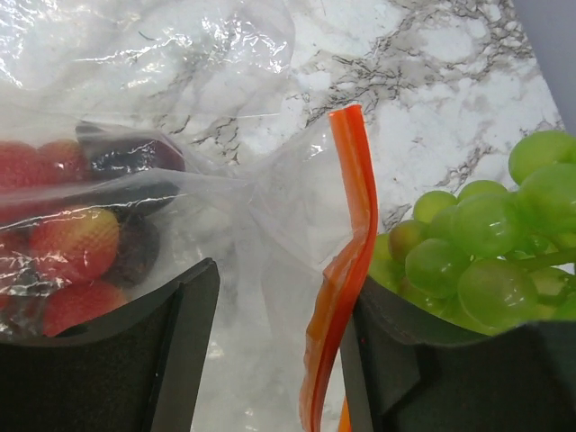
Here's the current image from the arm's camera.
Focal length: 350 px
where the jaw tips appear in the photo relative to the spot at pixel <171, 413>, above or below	above
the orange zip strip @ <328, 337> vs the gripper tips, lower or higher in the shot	lower
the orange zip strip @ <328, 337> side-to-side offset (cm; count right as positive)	+1.9
